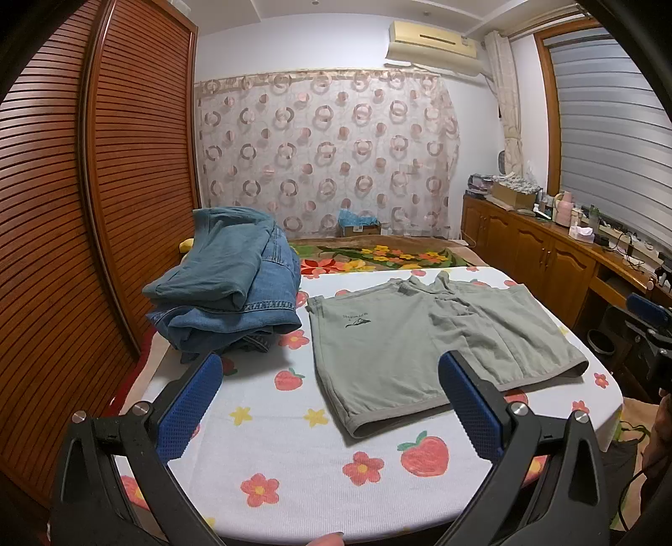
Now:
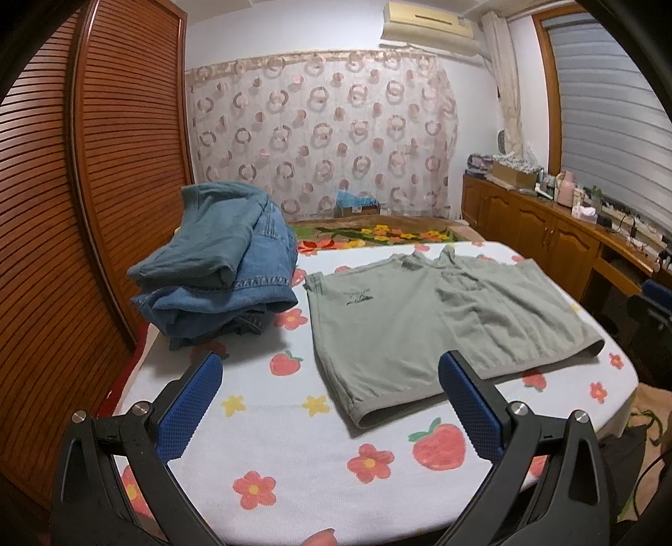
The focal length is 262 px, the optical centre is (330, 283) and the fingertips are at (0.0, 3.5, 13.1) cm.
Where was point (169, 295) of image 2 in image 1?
[184, 315]
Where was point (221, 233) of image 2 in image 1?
[232, 259]
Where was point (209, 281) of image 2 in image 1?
[222, 303]
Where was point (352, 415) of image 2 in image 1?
[347, 426]
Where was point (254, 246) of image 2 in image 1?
[262, 272]
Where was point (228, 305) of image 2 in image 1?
[238, 326]
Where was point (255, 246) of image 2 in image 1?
[263, 272]
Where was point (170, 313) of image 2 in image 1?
[185, 331]
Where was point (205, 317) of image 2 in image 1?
[216, 336]
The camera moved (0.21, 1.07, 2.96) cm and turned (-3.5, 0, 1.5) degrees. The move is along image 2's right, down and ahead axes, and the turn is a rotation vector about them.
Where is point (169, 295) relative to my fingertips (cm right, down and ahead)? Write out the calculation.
Match in image 1: (184, 315)
Lens distortion: too large to triangulate
Depth by eye ≈ 22.8 cm
Right of the camera ≈ -16.2 cm
Down from the camera ≈ 1.2 cm
From the fingertips = (right, down, depth) - fingertips = (-16.2, 1.2, 22.8) - (0.0, 3.5, 13.1) = (-16.2, -2.3, 9.7) cm
Would closing now pinch that exact spot? no
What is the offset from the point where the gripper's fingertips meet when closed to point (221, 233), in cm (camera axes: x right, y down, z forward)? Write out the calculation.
Match in image 1: (232, 259)
Lens distortion: too large to triangulate
Depth by eye ≈ 27.2 cm
Right of the camera ≈ -12.2 cm
Down from the camera ≈ -5.6 cm
From the fingertips = (right, down, depth) - fingertips = (-12.2, -5.6, 27.2) - (0.0, 3.5, 13.1) = (-12.2, -9.1, 14.1) cm
Would closing now pinch that exact spot? no
